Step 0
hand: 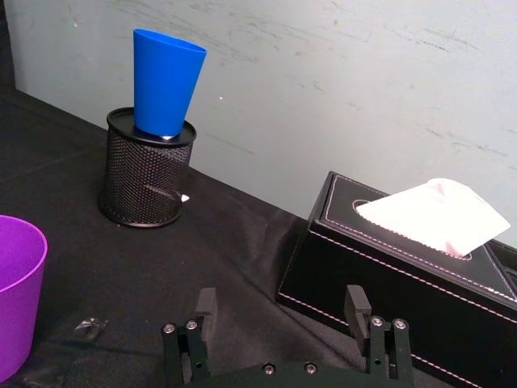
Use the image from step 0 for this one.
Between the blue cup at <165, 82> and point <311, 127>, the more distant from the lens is point <311, 127>.
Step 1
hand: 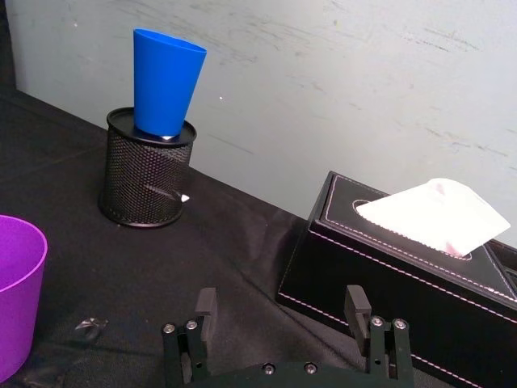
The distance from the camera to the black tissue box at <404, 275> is 25 cm.
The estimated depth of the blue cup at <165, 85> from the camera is 27 cm.
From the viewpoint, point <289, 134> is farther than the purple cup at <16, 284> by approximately 54 cm.
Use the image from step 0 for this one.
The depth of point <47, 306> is 23 cm.
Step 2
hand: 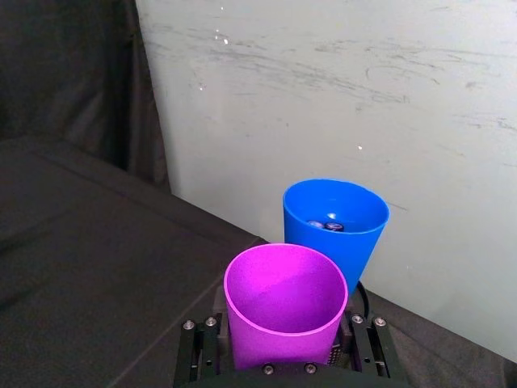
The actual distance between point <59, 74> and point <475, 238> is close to 85 cm.
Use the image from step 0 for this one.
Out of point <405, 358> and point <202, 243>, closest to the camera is point <405, 358>.
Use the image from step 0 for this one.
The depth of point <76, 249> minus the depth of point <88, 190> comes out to -8 cm.
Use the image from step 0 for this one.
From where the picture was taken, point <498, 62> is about 51 cm away.
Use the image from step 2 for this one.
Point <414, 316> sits 33 cm from the camera.
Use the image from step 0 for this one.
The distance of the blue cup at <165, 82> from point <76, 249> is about 16 cm.
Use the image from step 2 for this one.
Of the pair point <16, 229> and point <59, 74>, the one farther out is point <59, 74>.
